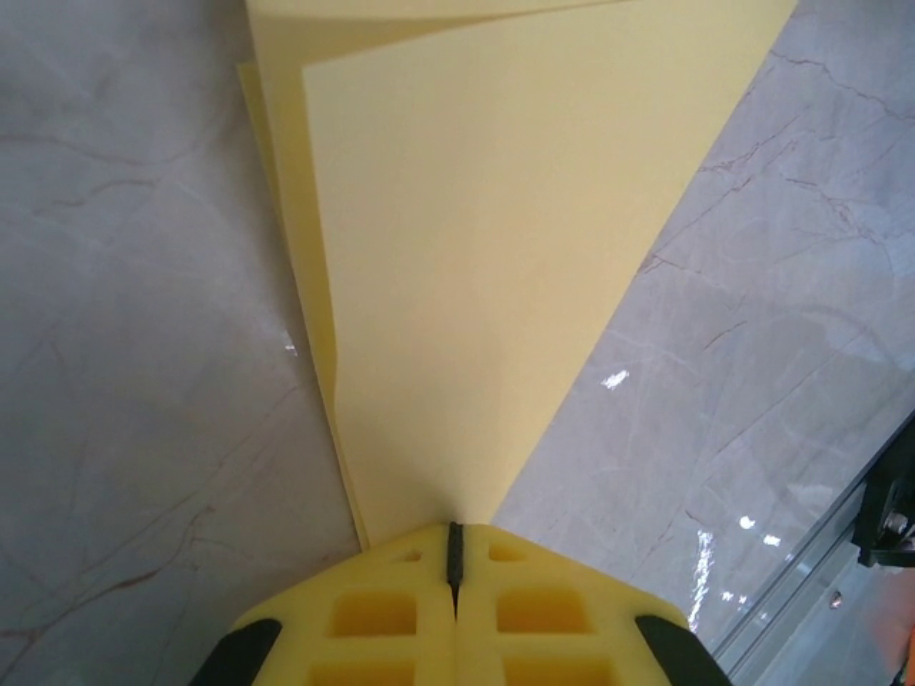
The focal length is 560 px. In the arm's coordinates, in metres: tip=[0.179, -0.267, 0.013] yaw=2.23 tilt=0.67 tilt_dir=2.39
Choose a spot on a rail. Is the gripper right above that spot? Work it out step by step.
Rail: at (797, 606)
Going straight down, the gripper lands at: (448, 552)
Error right in the image ≈ 0.205 m
Error up in the image ≈ -0.142 m
Image right, in the arm's axes = (cos(yaw), sin(yaw)) = (cos(2.23), sin(2.23)) = (-0.612, 0.790)
Image up, in the arm's axes = (-sin(yaw), cos(yaw)) = (-0.790, -0.612)
Move = error right × image right + error up × image up = 0.205 × (-0.612, 0.790) + (-0.142) × (-0.790, -0.612) = (-0.013, 0.249) m
New position = tip + move = (0.179, -0.267) + (-0.013, 0.249) = (0.166, -0.018) m
Length of the move = √((-0.013)² + 0.249²) = 0.249 m
Lined up (within 0.02 m)? 0.249 ≥ 0.02, so no
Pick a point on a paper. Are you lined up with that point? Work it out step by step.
Paper: at (486, 257)
Going straight down, the gripper lands at: (448, 552)
Error right in the image ≈ 0.005 m
Error up in the image ≈ 0.049 m
Image right, in the arm's axes = (cos(yaw), sin(yaw)) = (cos(2.23), sin(2.23)) = (-0.612, 0.790)
Image up, in the arm's axes = (-sin(yaw), cos(yaw)) = (-0.790, -0.612)
Move = error right × image right + error up × image up = 0.005 × (-0.612, 0.790) + 0.049 × (-0.790, -0.612) = (-0.042, -0.026) m
New position = tip + move = (0.179, -0.267) + (-0.042, -0.026) = (0.137, -0.293) m
Length of the move = √((-0.042)² + (-0.026)²) = 0.049 m
Lined up (within 0.02 m)? 0.049 ≥ 0.02, so no
